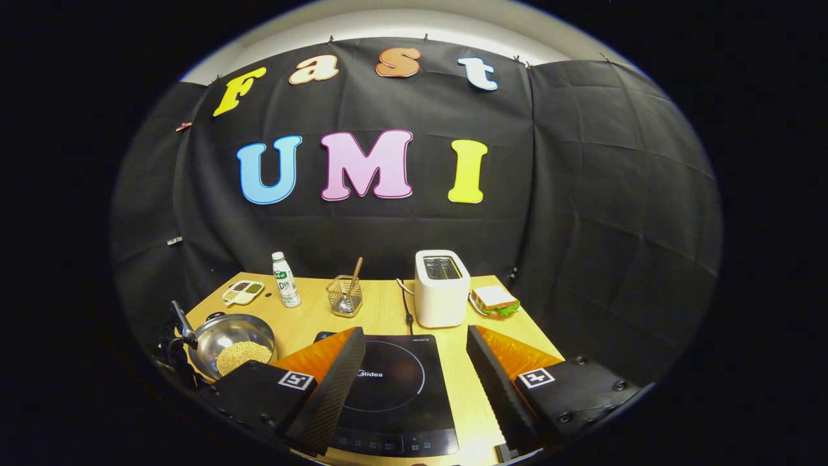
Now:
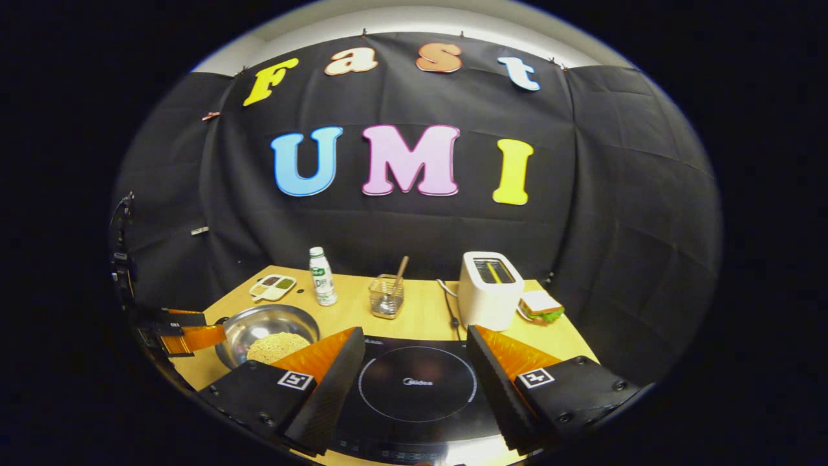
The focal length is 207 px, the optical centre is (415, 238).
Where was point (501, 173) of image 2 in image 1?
[456, 173]
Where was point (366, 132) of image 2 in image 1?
[324, 140]
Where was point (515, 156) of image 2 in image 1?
[470, 156]
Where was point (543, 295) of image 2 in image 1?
[499, 290]
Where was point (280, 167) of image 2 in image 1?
[245, 176]
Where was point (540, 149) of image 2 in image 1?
[495, 147]
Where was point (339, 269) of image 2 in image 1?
[301, 272]
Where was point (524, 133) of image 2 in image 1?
[480, 132]
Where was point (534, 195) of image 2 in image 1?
[490, 192]
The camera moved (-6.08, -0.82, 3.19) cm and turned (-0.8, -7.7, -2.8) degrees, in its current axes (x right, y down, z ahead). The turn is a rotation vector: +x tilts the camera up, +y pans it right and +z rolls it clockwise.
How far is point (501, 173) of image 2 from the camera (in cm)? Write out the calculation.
Same point in image 1: (456, 173)
Lens distortion: too large to triangulate
Depth ≈ 76.0 cm
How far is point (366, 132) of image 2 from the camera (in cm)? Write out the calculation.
Same point in image 1: (324, 140)
Lens distortion: too large to triangulate
Depth ≈ 71.2 cm
